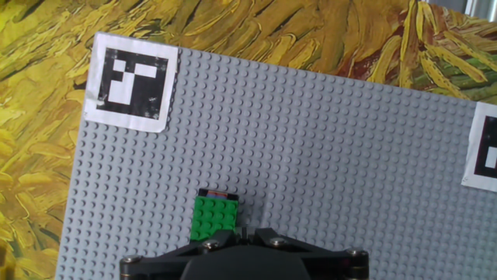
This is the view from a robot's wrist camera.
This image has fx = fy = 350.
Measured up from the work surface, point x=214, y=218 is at one inch.
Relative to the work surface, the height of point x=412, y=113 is zero inches.
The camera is eleven inches above the work surface.
